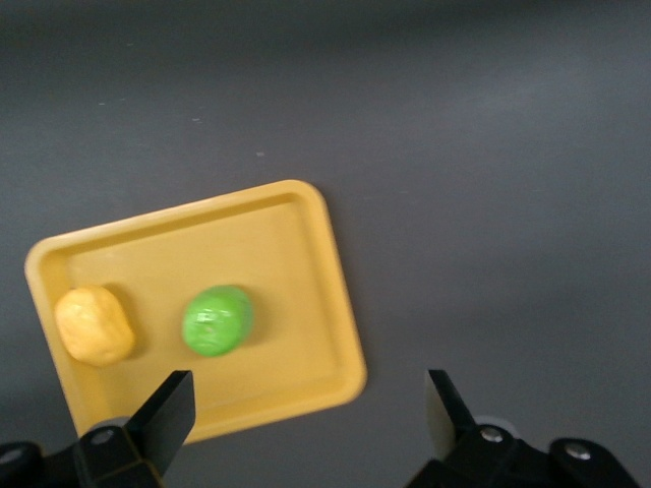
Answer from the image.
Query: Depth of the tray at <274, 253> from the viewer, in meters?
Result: The tray at <274, 253> sits 0.463 meters from the camera.
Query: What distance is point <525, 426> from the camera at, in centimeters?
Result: The z-distance from the camera to point <525, 426> is 49.8 centimeters.
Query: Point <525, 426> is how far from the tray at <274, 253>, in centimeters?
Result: The distance separating the tray at <274, 253> and point <525, 426> is roughly 38.7 centimeters.
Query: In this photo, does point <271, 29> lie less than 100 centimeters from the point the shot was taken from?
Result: yes
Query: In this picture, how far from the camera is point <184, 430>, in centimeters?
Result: From where the picture was taken, point <184, 430> is about 14.2 centimeters away.
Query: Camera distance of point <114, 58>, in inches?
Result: The range from the camera to point <114, 58> is 17.2 inches.
